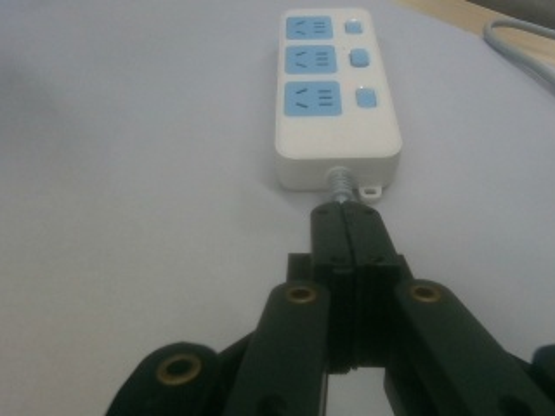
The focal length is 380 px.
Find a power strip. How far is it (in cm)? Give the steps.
Location: (337, 132)
Endpoints: (278, 105), (392, 105)
Size in the image = 392 − 278 = 114 px
Real size ≈ 6.9 cm
Depth = focal length × real size ÷ size in the image = 380 × 6.9 ÷ 114 = 23.0 cm
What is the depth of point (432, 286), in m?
0.074
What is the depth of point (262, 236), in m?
0.208
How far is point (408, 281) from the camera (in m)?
0.076
